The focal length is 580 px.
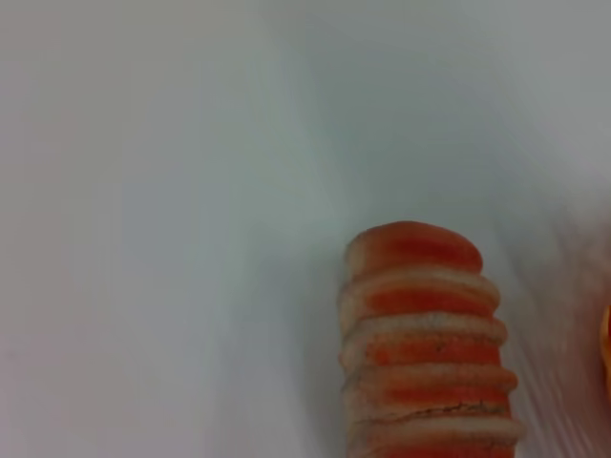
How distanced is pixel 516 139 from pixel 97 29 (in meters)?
0.20

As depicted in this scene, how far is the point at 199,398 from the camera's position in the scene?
8.54 inches

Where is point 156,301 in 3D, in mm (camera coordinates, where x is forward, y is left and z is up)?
(225, 55, -27)

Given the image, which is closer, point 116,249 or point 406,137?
point 116,249

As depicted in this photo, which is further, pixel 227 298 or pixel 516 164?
pixel 516 164

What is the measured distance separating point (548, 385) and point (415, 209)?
0.10 metres

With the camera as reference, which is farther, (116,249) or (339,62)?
(339,62)

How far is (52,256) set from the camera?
0.22m

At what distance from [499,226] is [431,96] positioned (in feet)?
0.24

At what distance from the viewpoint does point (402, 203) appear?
26.7 centimetres

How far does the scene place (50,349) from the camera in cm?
20.8

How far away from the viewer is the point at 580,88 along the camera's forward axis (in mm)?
313

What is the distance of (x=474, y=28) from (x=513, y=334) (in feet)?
0.53

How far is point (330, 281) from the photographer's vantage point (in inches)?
9.75

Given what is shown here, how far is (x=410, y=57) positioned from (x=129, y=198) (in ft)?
0.51

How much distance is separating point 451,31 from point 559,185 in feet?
0.32

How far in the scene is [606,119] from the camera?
0.31m

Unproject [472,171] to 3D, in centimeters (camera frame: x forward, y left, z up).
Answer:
(28.2, -8.3, 2.9)

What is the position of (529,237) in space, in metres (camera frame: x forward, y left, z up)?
(0.278, -0.109, -0.003)

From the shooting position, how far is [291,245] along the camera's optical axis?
24.9 centimetres

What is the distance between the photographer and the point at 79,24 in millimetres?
248
